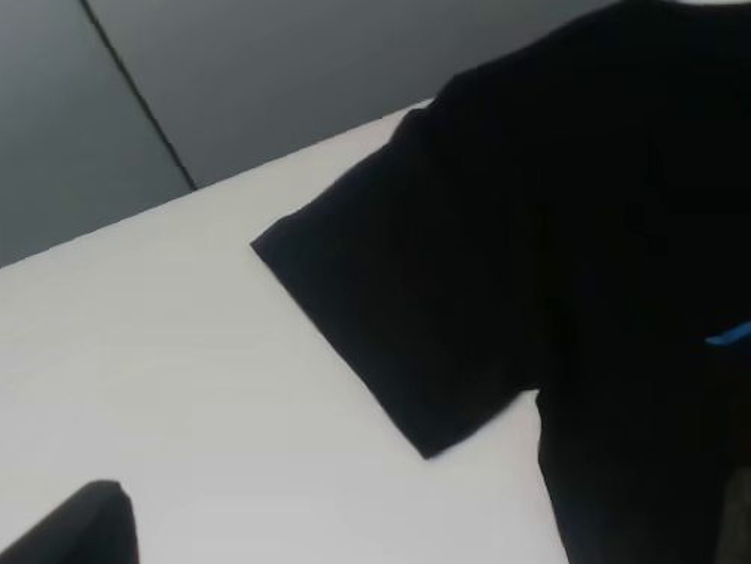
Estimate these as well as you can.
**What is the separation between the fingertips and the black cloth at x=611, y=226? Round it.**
0.41 m

